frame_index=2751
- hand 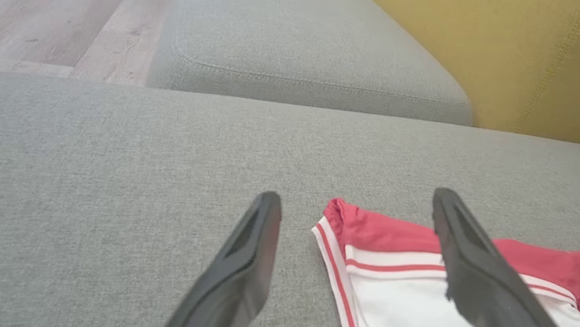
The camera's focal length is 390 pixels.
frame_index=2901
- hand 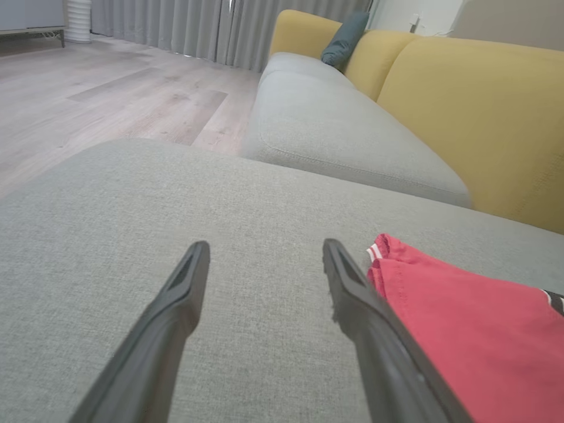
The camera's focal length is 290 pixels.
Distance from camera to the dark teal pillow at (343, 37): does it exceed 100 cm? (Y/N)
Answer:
Y.
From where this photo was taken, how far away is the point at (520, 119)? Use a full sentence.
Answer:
The estimated depth of the point at (520, 119) from the camera is 68.7 cm.
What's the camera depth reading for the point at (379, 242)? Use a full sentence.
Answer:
Measured from the camera, the point at (379, 242) is 28.6 cm away.
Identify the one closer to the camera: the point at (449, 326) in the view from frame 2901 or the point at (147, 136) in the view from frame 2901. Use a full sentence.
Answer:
From the camera's viewpoint, the closer of the point at (449, 326) in the view from frame 2901 and the point at (147, 136) in the view from frame 2901 is the point at (449, 326) in the view from frame 2901.
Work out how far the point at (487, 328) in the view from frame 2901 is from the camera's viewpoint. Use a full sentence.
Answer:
The depth of the point at (487, 328) in the view from frame 2901 is 20.5 cm.
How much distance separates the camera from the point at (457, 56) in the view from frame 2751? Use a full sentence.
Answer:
The point at (457, 56) in the view from frame 2751 sits 82.4 cm from the camera.
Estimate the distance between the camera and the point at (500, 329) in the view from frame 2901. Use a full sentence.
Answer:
Looking through the camera, the point at (500, 329) in the view from frame 2901 is about 20.5 cm away.
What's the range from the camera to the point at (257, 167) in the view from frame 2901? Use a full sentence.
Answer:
The point at (257, 167) in the view from frame 2901 lies at roughly 44.0 cm from the camera.
